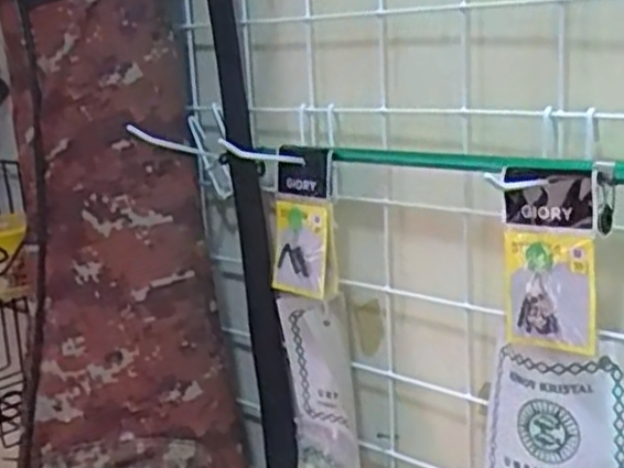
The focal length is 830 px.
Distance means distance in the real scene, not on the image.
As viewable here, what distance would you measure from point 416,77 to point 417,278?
5.07 inches

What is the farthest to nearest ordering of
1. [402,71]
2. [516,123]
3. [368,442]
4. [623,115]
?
[368,442] > [402,71] > [516,123] > [623,115]

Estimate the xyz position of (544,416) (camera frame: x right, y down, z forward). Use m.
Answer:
(0.128, 0.101, 0.464)

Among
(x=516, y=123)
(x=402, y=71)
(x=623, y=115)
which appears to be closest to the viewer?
(x=623, y=115)

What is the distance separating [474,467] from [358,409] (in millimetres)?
98

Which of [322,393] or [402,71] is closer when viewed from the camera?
[402,71]

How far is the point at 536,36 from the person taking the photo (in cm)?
45.1

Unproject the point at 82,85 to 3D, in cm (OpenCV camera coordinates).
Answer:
(-15.8, -10.2, 56.9)

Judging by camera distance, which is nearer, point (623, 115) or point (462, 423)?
point (623, 115)

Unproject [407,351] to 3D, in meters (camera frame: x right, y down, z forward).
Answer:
(0.064, 0.079, 0.557)

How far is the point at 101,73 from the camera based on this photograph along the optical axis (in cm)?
56.2

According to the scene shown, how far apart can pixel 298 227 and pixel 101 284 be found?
0.149 meters

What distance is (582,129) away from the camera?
1.465ft

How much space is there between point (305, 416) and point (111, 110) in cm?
26.3

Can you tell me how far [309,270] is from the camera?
55.3 centimetres

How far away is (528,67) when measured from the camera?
18.03 inches

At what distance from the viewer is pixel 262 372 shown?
663mm

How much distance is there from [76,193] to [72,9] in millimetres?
125

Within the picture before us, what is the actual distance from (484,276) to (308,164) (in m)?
0.135

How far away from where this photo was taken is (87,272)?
589mm

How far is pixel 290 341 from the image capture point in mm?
603

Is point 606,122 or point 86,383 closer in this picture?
point 606,122

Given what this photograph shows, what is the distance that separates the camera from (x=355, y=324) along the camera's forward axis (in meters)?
0.589
